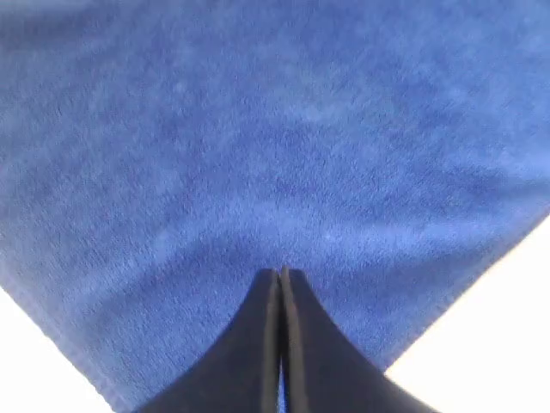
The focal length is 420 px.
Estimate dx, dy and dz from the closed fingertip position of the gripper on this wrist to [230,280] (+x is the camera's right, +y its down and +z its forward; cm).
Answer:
(-2.0, 0.8, 6.1)

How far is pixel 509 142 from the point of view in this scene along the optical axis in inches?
7.62

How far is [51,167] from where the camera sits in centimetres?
18.2

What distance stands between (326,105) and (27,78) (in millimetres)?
131

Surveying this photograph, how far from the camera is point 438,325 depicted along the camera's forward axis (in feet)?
0.607

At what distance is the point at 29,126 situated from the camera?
18.3 centimetres

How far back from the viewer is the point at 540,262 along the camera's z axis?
19.2cm

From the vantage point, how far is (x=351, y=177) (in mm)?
187

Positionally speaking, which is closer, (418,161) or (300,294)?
(300,294)

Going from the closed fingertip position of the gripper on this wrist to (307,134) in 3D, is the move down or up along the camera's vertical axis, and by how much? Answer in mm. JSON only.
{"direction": "up", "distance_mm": 55}

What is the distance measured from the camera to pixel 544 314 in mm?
189

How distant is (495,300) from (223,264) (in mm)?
120

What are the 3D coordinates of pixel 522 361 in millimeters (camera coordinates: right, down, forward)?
(108, 76, 185)

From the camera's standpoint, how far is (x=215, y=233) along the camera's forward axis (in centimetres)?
18.1

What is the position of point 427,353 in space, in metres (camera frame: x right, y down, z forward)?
(0.066, 0.071, 0.184)

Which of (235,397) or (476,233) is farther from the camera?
(476,233)

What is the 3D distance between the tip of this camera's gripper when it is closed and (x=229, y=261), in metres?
0.064

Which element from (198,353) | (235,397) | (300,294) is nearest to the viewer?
(235,397)

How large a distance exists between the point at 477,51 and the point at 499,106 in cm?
2.7

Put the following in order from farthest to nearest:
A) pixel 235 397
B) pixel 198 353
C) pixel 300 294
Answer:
1. pixel 198 353
2. pixel 300 294
3. pixel 235 397

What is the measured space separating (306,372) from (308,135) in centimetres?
13.1

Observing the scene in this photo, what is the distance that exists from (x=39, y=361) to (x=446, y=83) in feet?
0.691

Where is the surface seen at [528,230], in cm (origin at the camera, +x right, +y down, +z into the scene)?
(11.3, 1.9, 18.9)

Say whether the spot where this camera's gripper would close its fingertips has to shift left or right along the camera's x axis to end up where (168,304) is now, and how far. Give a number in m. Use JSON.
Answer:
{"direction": "left", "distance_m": 0.046}

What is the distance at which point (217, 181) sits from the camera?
0.185 metres

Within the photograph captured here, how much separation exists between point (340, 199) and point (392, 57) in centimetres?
7.0
